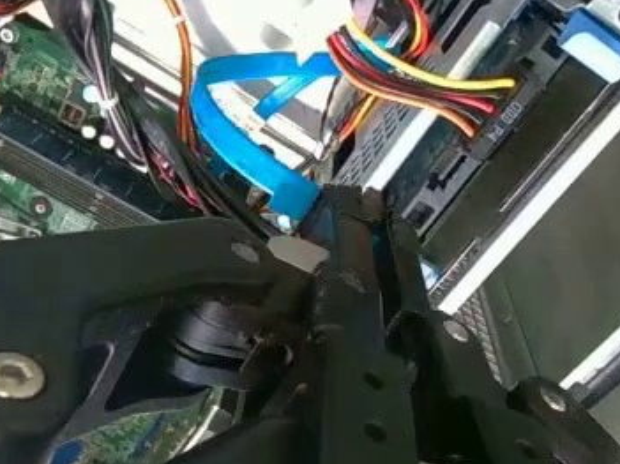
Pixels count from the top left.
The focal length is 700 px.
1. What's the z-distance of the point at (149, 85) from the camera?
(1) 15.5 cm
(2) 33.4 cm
(2)
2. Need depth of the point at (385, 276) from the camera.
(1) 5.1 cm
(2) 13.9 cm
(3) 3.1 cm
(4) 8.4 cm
(2)
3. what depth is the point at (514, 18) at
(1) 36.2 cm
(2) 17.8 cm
(2)
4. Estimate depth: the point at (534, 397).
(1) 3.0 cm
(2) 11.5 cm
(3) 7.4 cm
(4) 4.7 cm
(2)
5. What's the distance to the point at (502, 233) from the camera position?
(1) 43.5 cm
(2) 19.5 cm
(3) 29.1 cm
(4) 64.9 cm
(2)
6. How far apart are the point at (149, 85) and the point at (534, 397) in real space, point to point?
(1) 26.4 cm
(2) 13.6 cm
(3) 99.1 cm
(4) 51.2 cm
(1)
